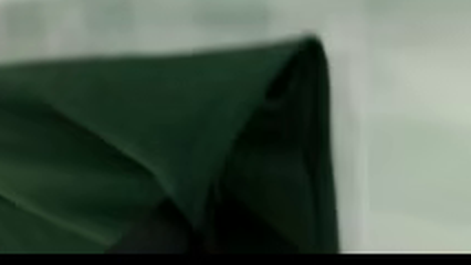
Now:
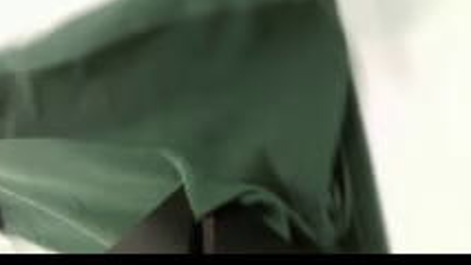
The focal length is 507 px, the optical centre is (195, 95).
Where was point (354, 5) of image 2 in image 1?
[345, 175]
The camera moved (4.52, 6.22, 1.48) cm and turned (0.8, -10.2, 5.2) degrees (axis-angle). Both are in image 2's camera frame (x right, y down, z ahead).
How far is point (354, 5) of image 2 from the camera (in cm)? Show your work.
Match in image 1: (345, 175)
Lens distortion: small
With the camera's turn undone = (345, 175) rotated by (-0.8, 10.2, -5.2) degrees = (458, 169)
Disparity in y = 169 - 5 = 164 px
Pixels from centre = 169 - 95 = 74 px
Depth = (focal length · move down - pixels from centre · move ahead) / disparity = (507 · 6.22 - 74 · 1.48) / 164 = (3153.54 - 109.52) / 164 = 3044.02 / 164 = 18.6 cm
